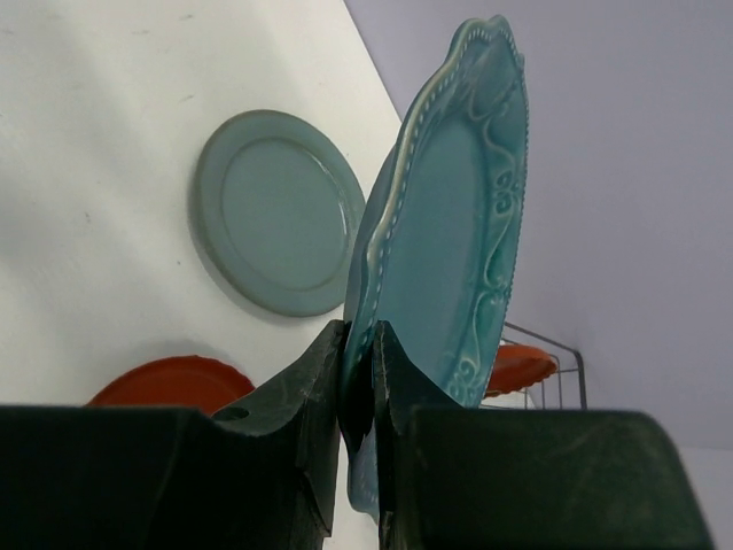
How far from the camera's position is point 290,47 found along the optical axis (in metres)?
0.537

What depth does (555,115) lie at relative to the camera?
0.561 metres

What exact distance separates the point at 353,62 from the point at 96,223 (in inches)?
16.21

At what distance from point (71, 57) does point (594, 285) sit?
66.7 cm

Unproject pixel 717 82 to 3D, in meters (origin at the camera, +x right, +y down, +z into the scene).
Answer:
(0.370, -0.203, 0.458)

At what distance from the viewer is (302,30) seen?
0.555 m

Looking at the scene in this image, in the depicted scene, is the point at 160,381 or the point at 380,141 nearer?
the point at 160,381

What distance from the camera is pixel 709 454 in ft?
2.196

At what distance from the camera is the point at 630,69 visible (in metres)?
0.494

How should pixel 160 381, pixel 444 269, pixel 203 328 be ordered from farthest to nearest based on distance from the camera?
1. pixel 203 328
2. pixel 160 381
3. pixel 444 269

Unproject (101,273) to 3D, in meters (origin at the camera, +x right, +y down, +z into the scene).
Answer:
(-0.205, -0.001, 0.351)

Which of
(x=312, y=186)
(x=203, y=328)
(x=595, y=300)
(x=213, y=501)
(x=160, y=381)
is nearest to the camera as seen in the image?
(x=213, y=501)

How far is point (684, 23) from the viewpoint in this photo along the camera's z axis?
450 millimetres

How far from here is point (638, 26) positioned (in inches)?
18.53

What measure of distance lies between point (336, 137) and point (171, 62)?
207mm

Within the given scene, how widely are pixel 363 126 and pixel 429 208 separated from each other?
44.0 centimetres

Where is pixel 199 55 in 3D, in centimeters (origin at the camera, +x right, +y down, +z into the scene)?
(-16.5, -21.7, 44.4)

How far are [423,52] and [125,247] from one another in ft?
1.508

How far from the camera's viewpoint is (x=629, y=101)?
51.0 centimetres

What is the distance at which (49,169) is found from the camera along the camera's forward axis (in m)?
0.338

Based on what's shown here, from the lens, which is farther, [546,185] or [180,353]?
[546,185]

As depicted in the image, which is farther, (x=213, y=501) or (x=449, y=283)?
(x=449, y=283)

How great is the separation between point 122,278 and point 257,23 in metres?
0.329
